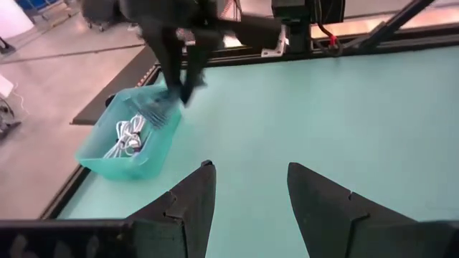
**In a straight line, how far is the bin located at (129,140) from the fingertips in centimetres?**
around 37.6 centimeters

